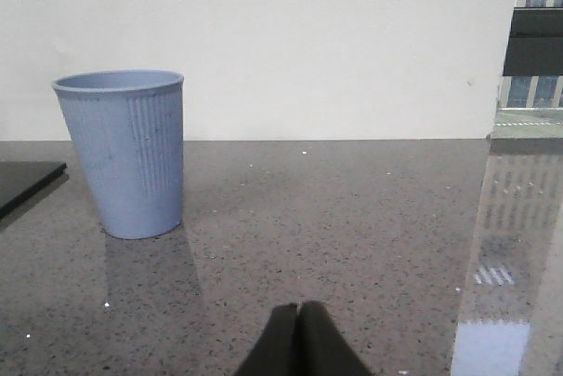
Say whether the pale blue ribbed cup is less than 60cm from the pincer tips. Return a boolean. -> true
